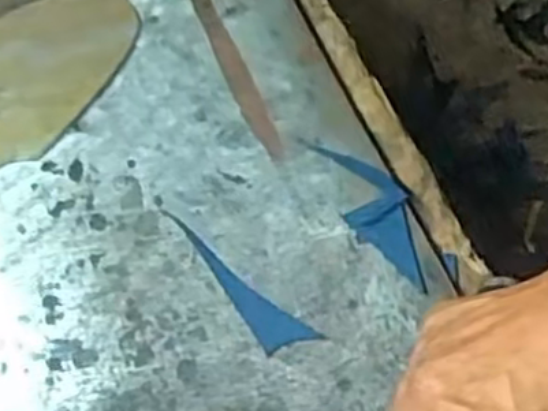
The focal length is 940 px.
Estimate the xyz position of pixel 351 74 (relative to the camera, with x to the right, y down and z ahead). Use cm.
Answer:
(4.4, -7.2, 52.6)

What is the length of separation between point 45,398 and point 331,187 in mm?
174

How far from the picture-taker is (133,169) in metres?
0.51

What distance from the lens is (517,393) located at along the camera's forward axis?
1.123ft

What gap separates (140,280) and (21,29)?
171 mm

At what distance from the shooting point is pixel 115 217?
1.632 feet

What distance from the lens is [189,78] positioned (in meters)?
0.53

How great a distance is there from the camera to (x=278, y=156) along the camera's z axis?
501 mm

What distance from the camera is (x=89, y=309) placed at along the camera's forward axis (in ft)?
1.56

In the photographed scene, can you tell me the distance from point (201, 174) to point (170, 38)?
0.286ft

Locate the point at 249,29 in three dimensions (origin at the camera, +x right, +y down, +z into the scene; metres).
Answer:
(-0.013, -0.097, 0.537)

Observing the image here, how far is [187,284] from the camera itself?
474 mm

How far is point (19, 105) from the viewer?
21.10 inches

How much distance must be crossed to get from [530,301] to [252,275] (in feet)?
0.50

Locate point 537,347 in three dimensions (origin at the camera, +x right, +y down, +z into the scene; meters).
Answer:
(0.101, 0.054, 0.350)

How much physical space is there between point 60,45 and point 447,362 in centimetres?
30.4

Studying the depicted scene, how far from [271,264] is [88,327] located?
9.5 centimetres

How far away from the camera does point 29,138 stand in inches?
20.63
